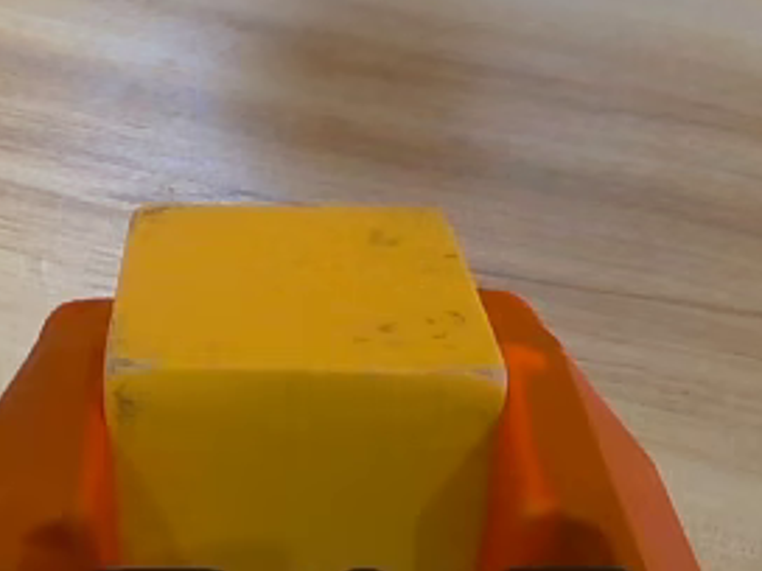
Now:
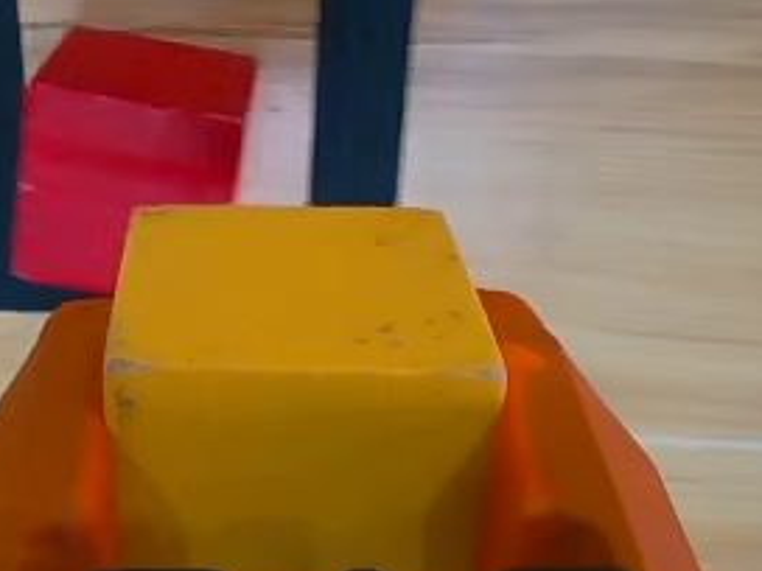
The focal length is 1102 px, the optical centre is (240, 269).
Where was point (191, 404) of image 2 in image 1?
moved
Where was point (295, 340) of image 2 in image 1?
moved
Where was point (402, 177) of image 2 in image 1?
out of view
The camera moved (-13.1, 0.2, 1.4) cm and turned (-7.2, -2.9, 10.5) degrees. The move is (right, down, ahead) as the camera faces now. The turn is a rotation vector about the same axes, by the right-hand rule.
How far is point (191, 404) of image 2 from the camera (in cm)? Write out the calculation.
Same point in image 1: it moved, so can't triangulate
Depth ~ 11.4 cm
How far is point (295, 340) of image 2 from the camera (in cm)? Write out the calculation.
Same point in image 1: it moved, so can't triangulate
Depth ~ 11.7 cm
